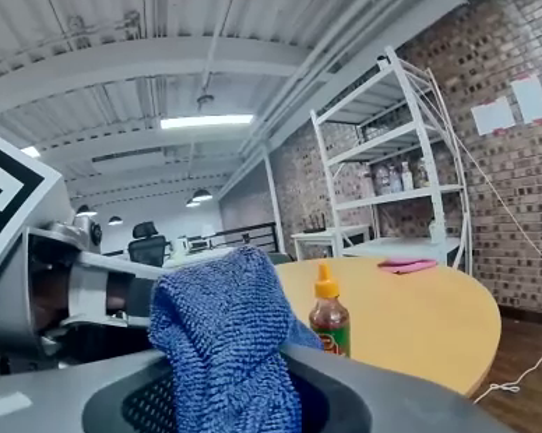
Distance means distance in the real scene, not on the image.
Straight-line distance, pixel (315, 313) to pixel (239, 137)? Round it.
I'd say 13 feet.

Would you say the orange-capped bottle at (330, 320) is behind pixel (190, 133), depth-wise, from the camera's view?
no

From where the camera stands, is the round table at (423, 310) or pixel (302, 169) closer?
Closer: the round table at (423, 310)

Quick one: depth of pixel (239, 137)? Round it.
Estimated at 12 feet.

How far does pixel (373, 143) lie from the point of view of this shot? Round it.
Maybe 5 feet.

